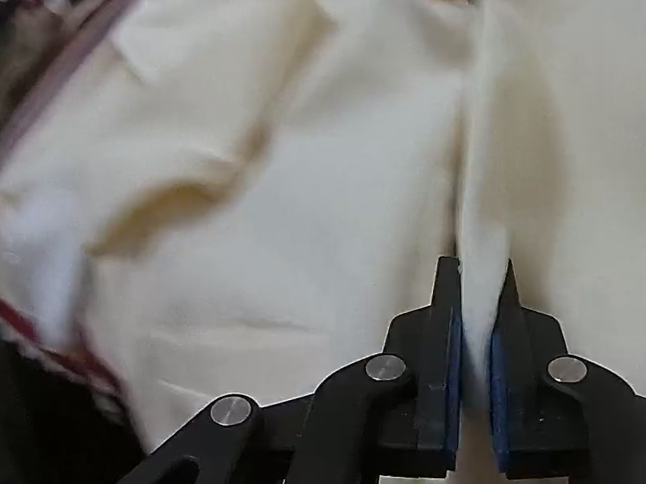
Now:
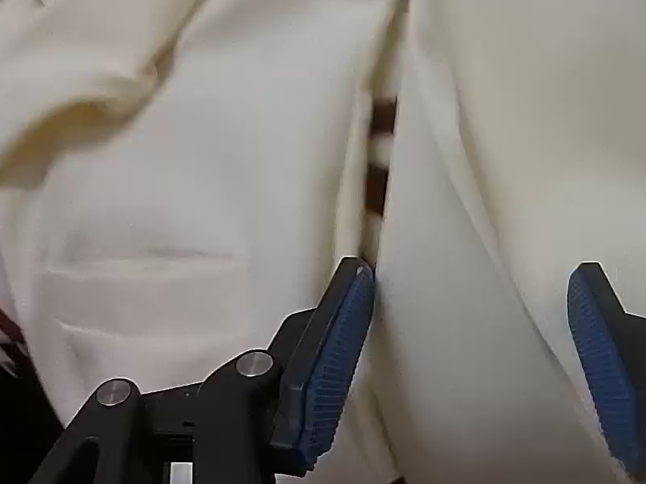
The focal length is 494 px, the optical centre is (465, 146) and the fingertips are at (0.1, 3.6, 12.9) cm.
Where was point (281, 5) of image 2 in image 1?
[366, 84]
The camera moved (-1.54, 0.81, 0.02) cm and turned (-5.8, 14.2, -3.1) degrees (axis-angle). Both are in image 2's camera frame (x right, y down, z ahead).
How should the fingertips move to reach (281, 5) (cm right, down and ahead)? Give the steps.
In image 1: (366, 84)
Lens distortion: too large to triangulate
Depth ≈ 20.5 cm
Right of the camera ≈ -8.3 cm
Down from the camera ≈ -6.4 cm
From the fingertips = (right, down, depth) − fingertips = (-8.3, -6.4, 20.5) − (0.1, 3.6, 12.9) = (-8.4, -10.0, 7.6) cm
Is that point where the fingertips would close? no
